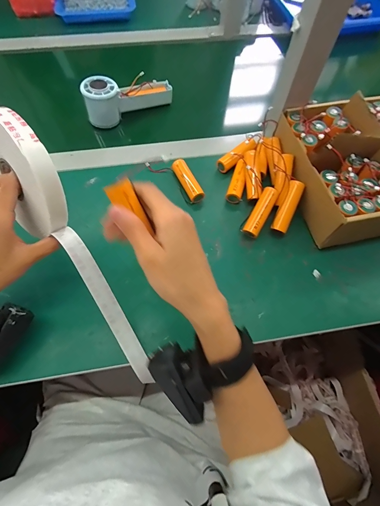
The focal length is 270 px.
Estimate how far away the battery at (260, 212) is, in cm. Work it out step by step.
Opposite edges: (274, 188), (248, 235)
True size ≈ 7.5 cm
Size in the image = √((274 − 248)² + (235 − 188)²) = 54 px
Depth = focal length × true size / size in the image = 270 × 7.5 / 54 = 37.5 cm
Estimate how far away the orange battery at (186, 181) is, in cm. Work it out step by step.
Opposite edges: (175, 160), (199, 201)
True size ≈ 7.4 cm
Size in the image = √((199 − 175)² + (201 − 160)²) = 48 px
Depth = focal length × true size / size in the image = 270 × 7.4 / 48 = 41.6 cm
